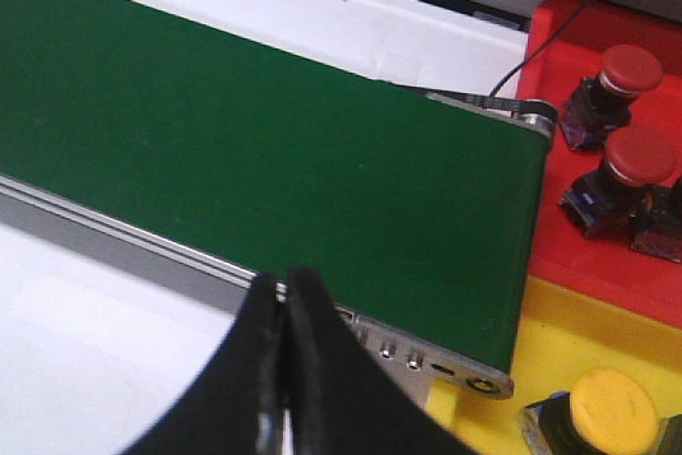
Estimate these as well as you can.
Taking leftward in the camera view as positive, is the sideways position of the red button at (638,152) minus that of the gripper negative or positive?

negative

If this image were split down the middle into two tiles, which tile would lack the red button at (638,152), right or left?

left

